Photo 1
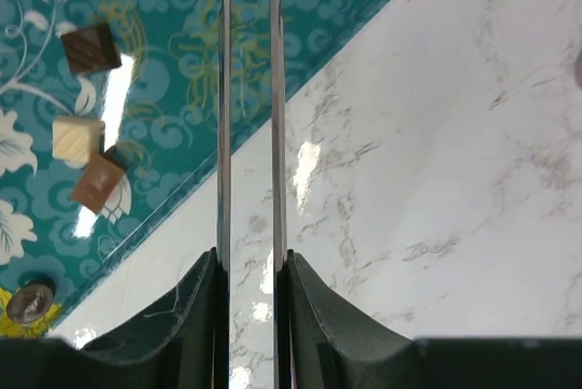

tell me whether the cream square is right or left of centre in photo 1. left
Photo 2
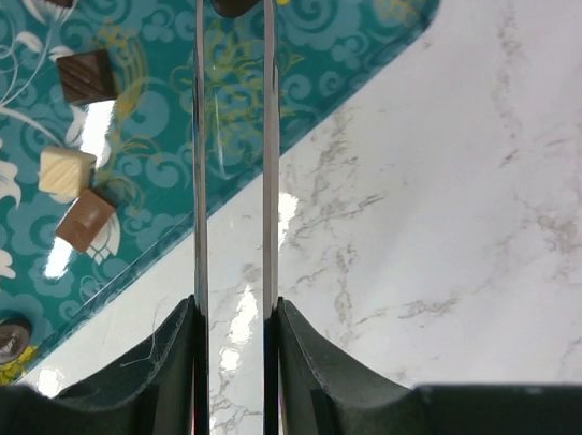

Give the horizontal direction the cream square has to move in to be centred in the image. right
